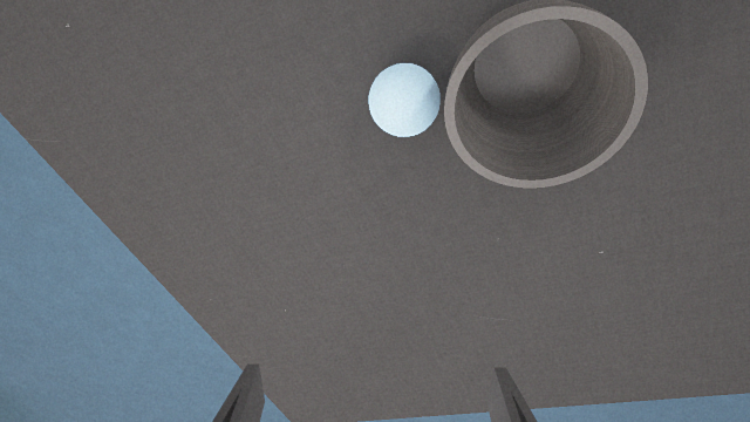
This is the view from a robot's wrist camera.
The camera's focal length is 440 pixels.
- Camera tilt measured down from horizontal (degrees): 52
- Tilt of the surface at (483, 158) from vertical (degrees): 5
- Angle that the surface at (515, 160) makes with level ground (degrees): 83
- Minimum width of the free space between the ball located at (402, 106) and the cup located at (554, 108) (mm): 10
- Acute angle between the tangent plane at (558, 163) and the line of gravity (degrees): 5
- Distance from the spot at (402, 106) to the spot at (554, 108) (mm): 87
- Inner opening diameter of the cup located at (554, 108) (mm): 75
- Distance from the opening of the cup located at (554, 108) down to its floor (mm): 55
